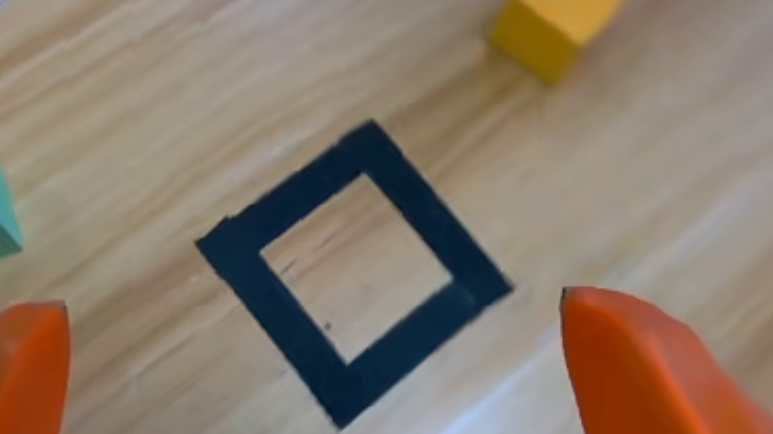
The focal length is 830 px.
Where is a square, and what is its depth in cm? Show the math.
Location: (344, 386)
Opposite edges: (285, 181), (426, 357)
Apparent span = √((426 - 285)² + (357 - 181)²) = 226 px
True span ≈ 10.0 cm
Distance = focal length × true span / apparent span = 830 × 10.0 / 226 = 36.7 cm
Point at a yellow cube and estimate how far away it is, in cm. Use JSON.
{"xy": [565, 3], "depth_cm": 36.3}
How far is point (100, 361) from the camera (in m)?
0.353
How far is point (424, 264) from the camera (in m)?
0.370
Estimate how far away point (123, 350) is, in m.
0.355
